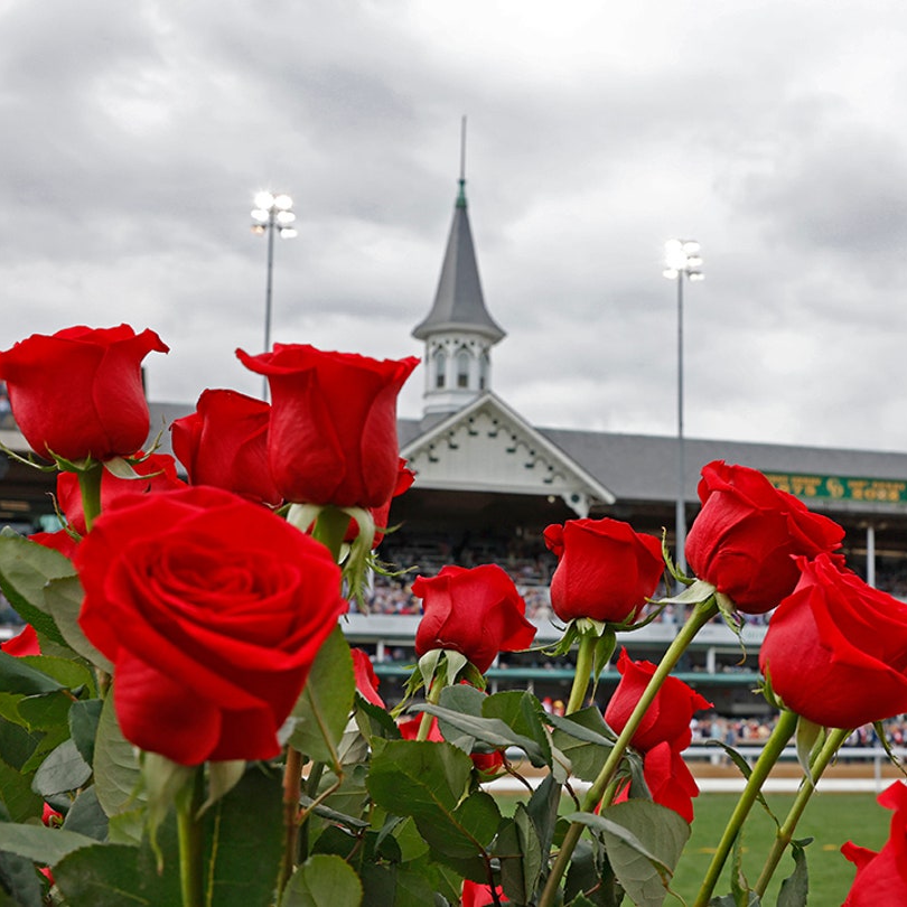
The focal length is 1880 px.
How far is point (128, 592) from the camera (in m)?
0.47
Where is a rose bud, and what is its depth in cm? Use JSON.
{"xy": [852, 651], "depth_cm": 60.6}
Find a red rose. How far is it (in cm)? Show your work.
Position in the image: (204, 620)
Opposite edges: (171, 491), (240, 756)
Span in pixels = sqrt((240 - 171)^2 + (756 - 491)^2) = 274 px
Physical span ≈ 6.9 cm
Depth = focal length * physical span / span in pixels = 1880 * 6.9 / 274 = 47.3 cm
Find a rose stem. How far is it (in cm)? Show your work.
Position in the image: (292, 756)
Opposite edges: (280, 895), (335, 507)
Span in pixels = sqrt((335 - 280)^2 + (895 - 507)^2) = 392 px
Physical span ≈ 12.6 cm
Depth = focal length * physical span / span in pixels = 1880 * 12.6 / 392 = 60.4 cm
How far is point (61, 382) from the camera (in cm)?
66.2
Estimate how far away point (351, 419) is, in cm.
59.9
